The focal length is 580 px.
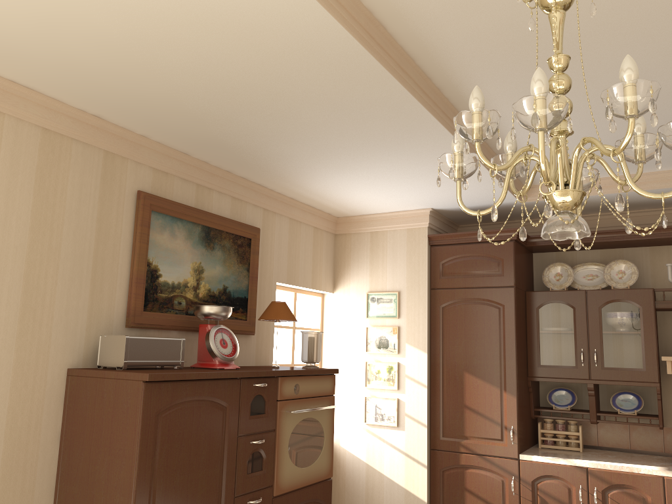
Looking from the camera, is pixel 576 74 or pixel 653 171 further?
pixel 653 171

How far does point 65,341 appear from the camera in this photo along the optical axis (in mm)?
2551

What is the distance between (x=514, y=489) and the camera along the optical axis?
12.2 ft

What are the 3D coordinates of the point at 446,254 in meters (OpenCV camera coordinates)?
(0.80, 0.02, 4.20)

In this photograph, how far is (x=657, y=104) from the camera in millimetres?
2637

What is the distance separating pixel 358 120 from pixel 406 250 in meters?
1.81

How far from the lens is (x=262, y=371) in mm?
2926

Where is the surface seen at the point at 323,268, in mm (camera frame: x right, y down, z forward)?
(-93, 129, 4470)

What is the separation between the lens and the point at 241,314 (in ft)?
11.7

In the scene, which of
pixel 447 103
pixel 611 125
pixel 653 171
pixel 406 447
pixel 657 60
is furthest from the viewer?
pixel 406 447

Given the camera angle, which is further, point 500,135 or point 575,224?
point 500,135

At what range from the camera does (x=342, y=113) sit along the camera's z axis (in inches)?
102

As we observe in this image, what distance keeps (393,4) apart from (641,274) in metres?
3.06

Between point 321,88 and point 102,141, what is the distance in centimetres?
113

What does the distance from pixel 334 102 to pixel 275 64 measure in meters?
0.39

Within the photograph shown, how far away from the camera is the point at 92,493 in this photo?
2.34m

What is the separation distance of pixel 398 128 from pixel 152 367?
5.50ft

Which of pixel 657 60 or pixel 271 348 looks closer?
pixel 657 60

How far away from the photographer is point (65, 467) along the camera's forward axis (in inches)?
96.6

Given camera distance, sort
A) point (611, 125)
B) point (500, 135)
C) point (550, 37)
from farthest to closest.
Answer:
point (500, 135)
point (550, 37)
point (611, 125)

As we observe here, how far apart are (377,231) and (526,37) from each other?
8.09 ft

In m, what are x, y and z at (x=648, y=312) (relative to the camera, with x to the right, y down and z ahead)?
(2.02, 0.39, 3.76)

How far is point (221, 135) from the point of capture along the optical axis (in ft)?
9.52
